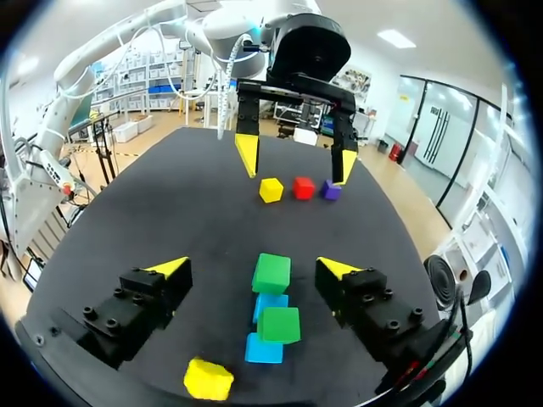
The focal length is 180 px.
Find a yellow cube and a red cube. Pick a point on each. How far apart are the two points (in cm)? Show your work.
Yellow cube: at (270, 191), depth: about 30.8 cm
Red cube: at (304, 186), depth: about 33.0 cm
Offset in the image plane: about 6.6 cm
Depth offset = 33.0 - 30.8 = 2.2 cm
Total distance = sqrt(offset in the image plane^2 + depth offset^2) = sqrt(6.6^2 + 2.2^2) = 7.0 cm
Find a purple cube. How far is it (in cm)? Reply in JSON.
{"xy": [331, 191], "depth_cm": 34.6}
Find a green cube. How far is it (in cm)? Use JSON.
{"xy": [277, 326], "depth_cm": 11.1}
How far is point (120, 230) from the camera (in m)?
0.21
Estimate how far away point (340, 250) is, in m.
0.25
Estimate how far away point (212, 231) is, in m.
0.25
